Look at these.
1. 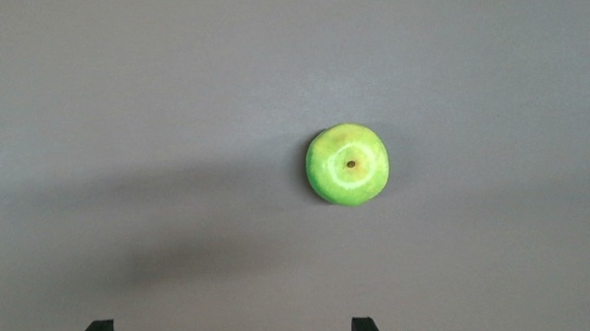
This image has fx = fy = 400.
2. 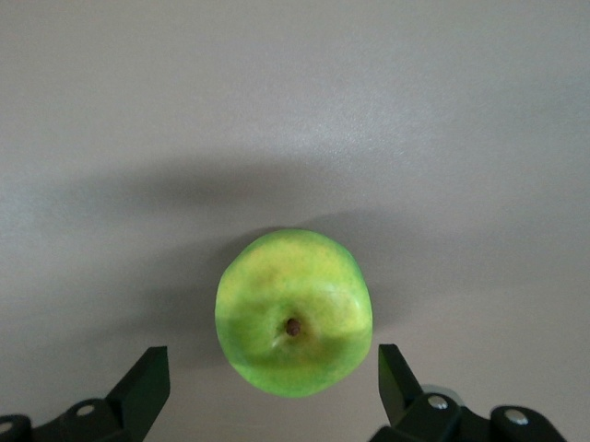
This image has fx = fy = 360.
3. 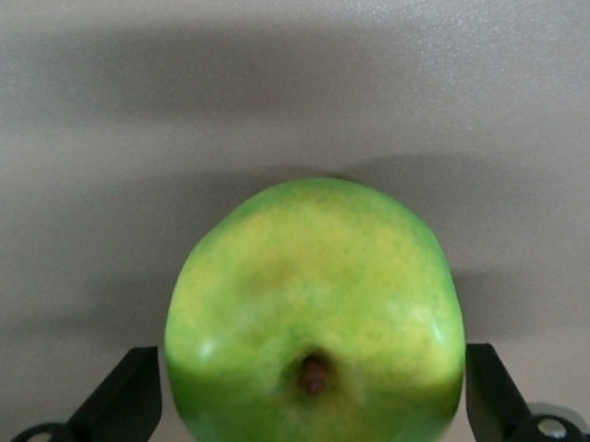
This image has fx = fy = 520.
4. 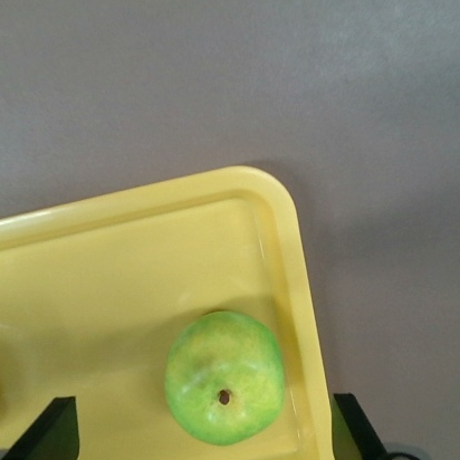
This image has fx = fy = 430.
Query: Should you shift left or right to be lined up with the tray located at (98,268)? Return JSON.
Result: {"result": "left"}
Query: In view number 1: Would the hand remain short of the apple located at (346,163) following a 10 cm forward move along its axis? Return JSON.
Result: {"result": true}
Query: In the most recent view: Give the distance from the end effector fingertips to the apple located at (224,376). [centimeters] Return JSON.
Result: {"result_cm": 9.1}
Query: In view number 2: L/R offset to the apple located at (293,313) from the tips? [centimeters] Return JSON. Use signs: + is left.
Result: {"left_cm": -0.9}
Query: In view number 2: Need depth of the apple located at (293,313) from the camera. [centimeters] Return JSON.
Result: {"result_cm": 16.4}
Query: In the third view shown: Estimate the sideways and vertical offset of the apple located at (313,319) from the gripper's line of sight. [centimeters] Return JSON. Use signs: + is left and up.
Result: {"left_cm": -0.3, "up_cm": 3.0}
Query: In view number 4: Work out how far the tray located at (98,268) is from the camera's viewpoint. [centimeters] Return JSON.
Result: {"result_cm": 30.2}
